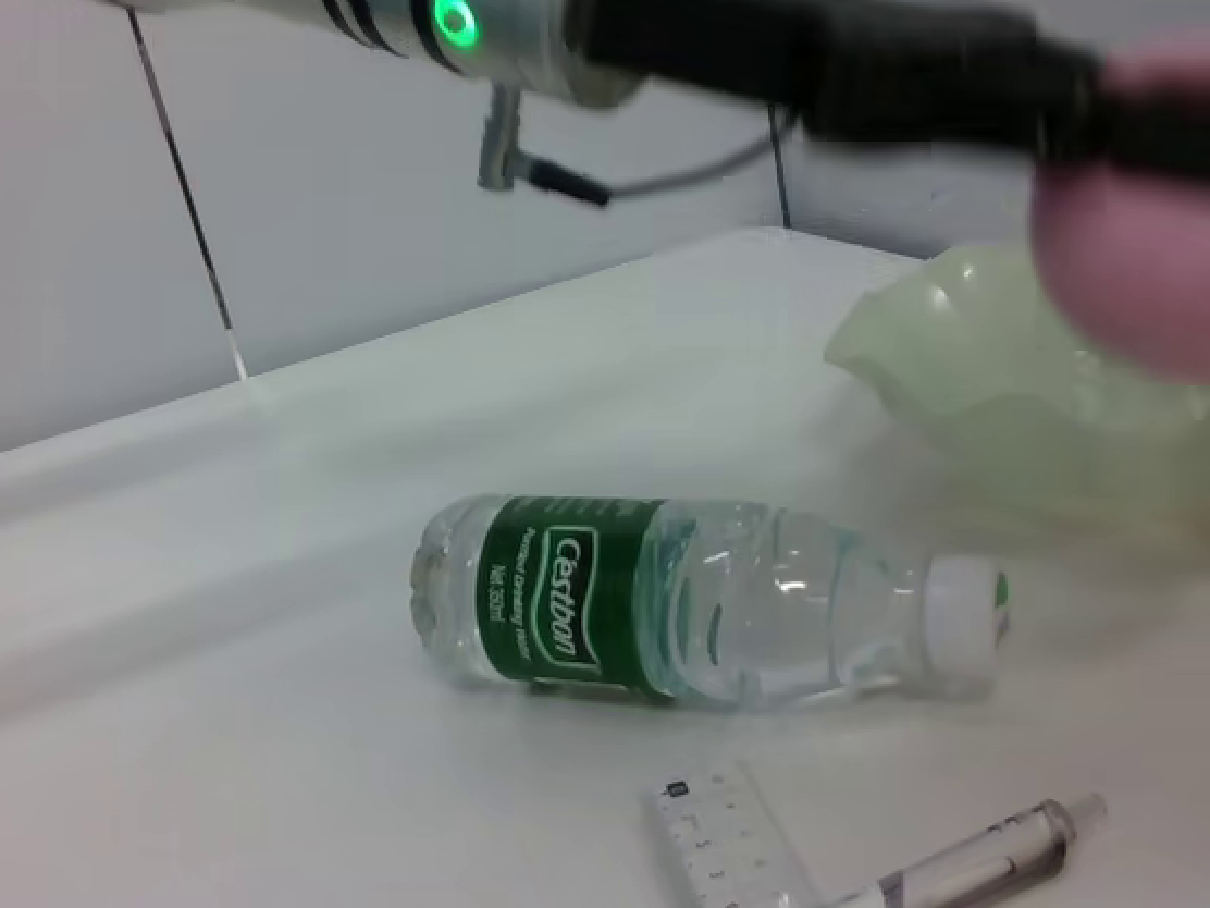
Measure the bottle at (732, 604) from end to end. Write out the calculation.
Actual size ≈ 18.0 cm
Edges: (411, 593), (1007, 615)
Size in the image = √((1007 - 411)² + (615 - 593)²) = 596 px
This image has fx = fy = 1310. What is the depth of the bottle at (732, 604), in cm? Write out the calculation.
Depth = focal length · actual size / size in the image = 1310 · 18.0 / 596 = 39.6 cm
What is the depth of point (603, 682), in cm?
39.9
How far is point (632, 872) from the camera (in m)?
0.337
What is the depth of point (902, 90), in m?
0.309
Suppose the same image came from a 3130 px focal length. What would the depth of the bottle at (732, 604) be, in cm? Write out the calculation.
Depth = focal length · actual size / size in the image = 3130 · 18.0 / 596 = 94.5 cm
